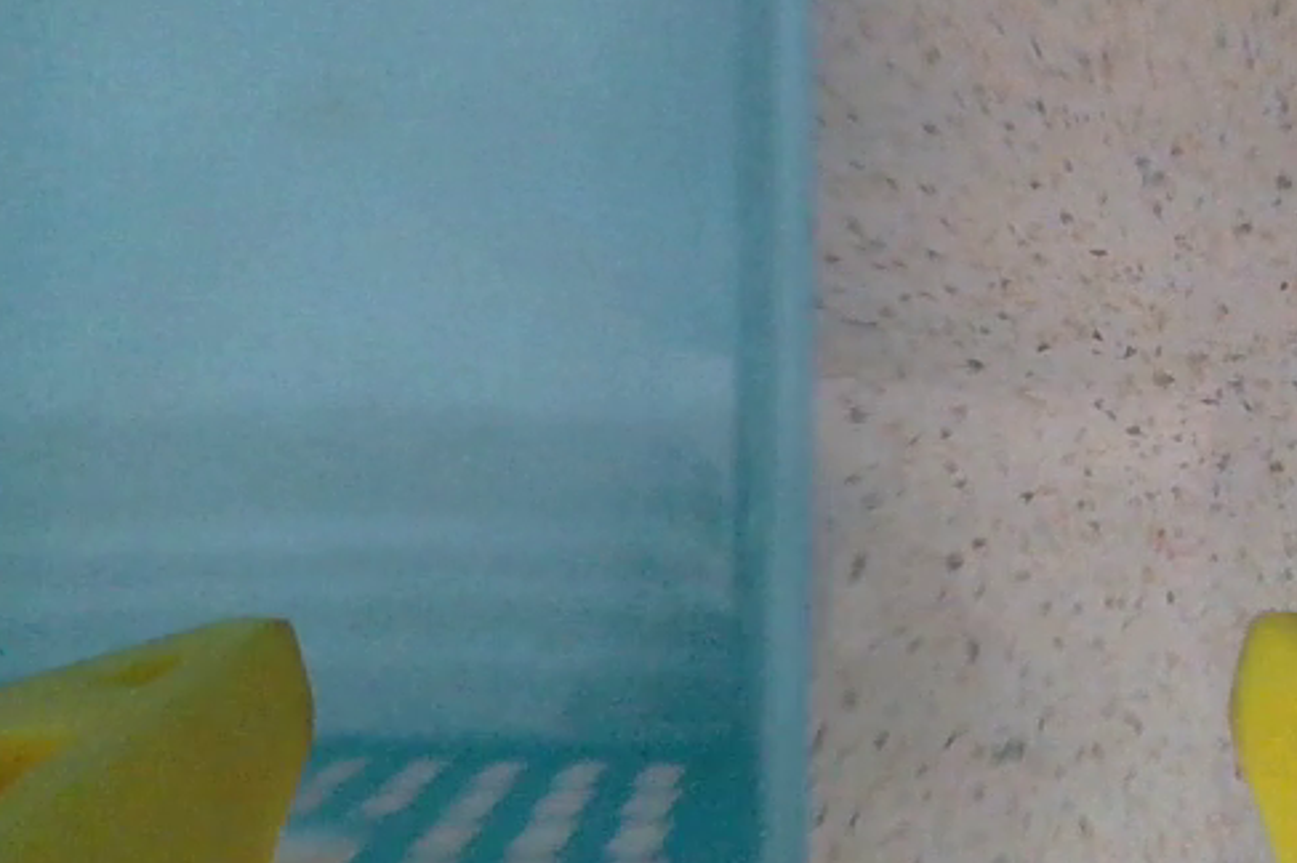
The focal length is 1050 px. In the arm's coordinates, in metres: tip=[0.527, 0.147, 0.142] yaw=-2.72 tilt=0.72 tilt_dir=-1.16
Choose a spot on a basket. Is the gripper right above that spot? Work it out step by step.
Basket: pixel (355, 243)
Going straight down, the gripper lands at: (765, 609)
Offset right in the image ≈ -0.092 m
Offset up in the image ≈ 0.079 m
Image right, in the arm's axes = (cos(yaw), sin(yaw)) = (cos(-2.72), sin(-2.72)) = (-0.912, -0.409)
Image up, in the arm's axes = (-sin(yaw), cos(yaw)) = (0.409, -0.912)
Move = offset right × image right + offset up × image up = -0.092 × (-0.912, -0.409) + 0.079 × (0.409, -0.912) = (0.116, -0.034) m
Goal = tip + move = (0.527, 0.147) + (0.116, -0.034) = (0.643, 0.113) m
Length of the move = √(0.116² + (-0.034)²) = 0.121 m
Lined up (within 0.02 m)? 0.121 ≥ 0.02, so no
